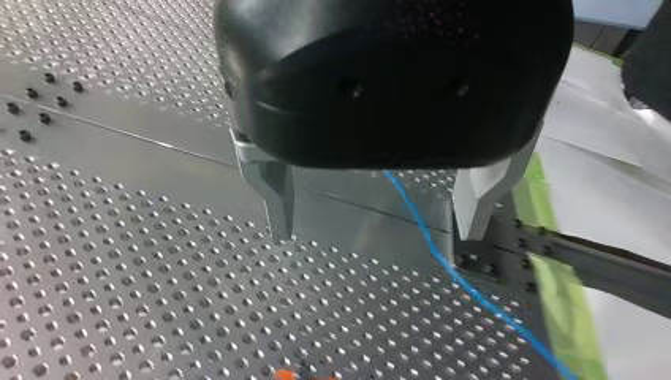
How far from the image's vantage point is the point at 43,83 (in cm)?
50.0

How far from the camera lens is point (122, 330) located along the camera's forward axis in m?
0.342

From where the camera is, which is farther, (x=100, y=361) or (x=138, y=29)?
(x=138, y=29)

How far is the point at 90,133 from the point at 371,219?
286mm

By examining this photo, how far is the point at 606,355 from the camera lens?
0.444 meters

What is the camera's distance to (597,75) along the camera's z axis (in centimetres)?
98.4

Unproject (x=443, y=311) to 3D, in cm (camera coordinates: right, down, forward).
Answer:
(9.2, 9.5, 43.2)

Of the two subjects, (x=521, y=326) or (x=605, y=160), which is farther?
(x=605, y=160)

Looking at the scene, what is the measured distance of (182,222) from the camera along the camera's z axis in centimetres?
42.2

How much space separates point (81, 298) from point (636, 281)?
1.839 ft

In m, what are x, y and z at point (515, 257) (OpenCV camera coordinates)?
(0.184, 0.055, 0.509)

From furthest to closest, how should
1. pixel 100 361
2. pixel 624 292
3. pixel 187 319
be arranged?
pixel 624 292
pixel 187 319
pixel 100 361

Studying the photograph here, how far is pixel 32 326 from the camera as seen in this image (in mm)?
326

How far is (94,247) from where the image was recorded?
0.384m

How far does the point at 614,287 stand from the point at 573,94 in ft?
1.547

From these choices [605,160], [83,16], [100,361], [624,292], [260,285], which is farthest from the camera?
[605,160]

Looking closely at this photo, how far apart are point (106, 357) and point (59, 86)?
317mm

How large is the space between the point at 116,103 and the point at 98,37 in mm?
132

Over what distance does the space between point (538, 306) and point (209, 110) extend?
404 mm

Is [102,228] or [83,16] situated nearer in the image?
[102,228]

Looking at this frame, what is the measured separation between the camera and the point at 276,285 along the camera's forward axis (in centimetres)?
40.2

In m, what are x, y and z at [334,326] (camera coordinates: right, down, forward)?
(-0.005, 0.099, 0.389)

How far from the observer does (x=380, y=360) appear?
0.379m
